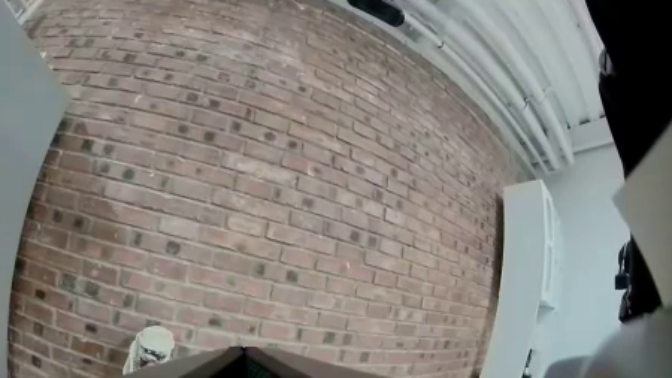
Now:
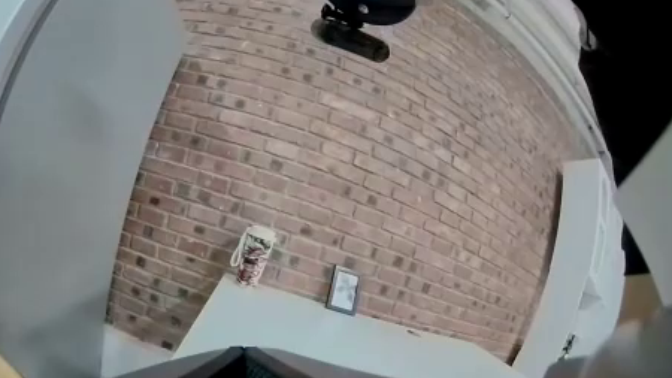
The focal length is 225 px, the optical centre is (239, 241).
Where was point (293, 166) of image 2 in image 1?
[193, 247]
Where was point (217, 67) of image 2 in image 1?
[105, 129]
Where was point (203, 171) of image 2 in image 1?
[89, 258]
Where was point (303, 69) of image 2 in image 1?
[205, 126]
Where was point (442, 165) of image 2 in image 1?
[373, 221]
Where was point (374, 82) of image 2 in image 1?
[289, 135]
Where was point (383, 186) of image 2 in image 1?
[303, 258]
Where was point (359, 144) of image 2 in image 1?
[272, 212]
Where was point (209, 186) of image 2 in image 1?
[97, 276]
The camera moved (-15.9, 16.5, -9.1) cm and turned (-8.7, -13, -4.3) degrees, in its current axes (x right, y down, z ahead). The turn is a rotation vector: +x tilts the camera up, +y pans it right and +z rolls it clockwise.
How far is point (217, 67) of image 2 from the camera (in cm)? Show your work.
Same point in image 1: (105, 129)
Lens distortion: too large to triangulate
Depth by eye: about 67.8 cm
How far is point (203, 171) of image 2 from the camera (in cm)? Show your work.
Same point in image 1: (89, 258)
Lens distortion: too large to triangulate
Depth by eye: about 72.5 cm
